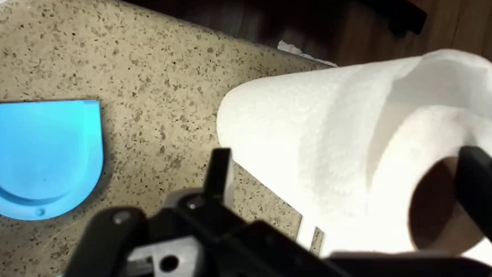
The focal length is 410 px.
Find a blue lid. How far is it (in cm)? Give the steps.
Location: (35, 152)
Edge pixels: (30, 102), (35, 219)
Size in pixels = √((35 − 30)² + (219 − 102)²) = 117 px
Real size ≈ 10.1 cm
Depth = focal length × real size / size in pixels = 410 × 10.1 / 117 = 35.4 cm
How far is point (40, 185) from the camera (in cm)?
36.1
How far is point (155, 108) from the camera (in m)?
0.391
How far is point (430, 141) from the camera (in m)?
0.165
